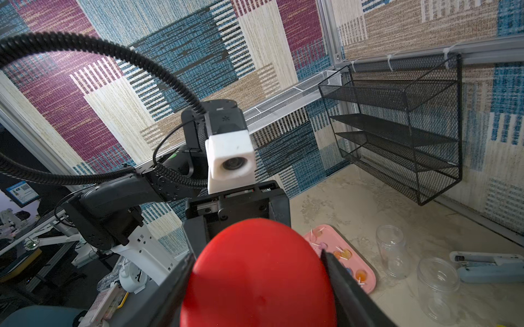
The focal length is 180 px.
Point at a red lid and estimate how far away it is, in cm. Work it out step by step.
Location: (259, 281)
Opposite edges: (192, 272), (325, 272)
Apparent size = 325 - 192 = 133 px
Real size ≈ 5.8 cm
Distance = focal length × real size / apparent size = 180 × 5.8 / 133 = 7.8 cm
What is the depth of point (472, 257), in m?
0.388
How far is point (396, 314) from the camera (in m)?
0.388
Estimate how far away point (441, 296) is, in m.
0.324
